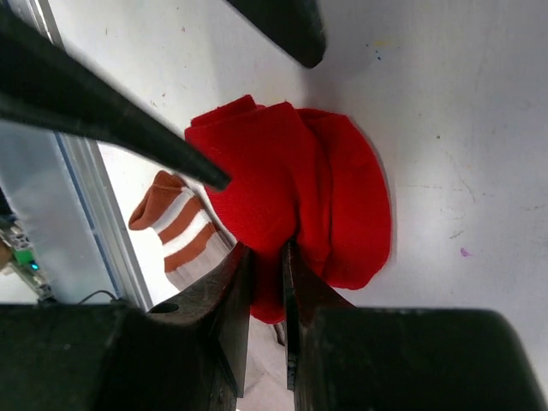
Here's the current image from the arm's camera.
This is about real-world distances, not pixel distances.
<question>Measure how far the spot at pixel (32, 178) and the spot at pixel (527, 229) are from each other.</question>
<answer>56.3 cm</answer>
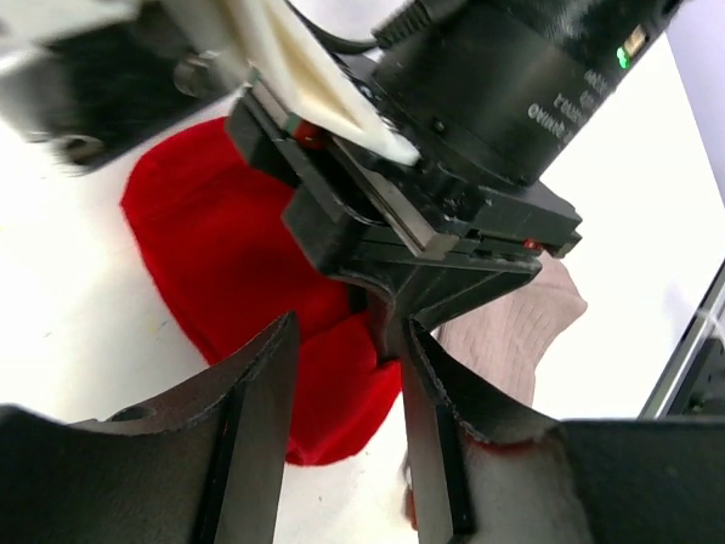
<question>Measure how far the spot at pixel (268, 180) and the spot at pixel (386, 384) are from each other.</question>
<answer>9.9 cm</answer>
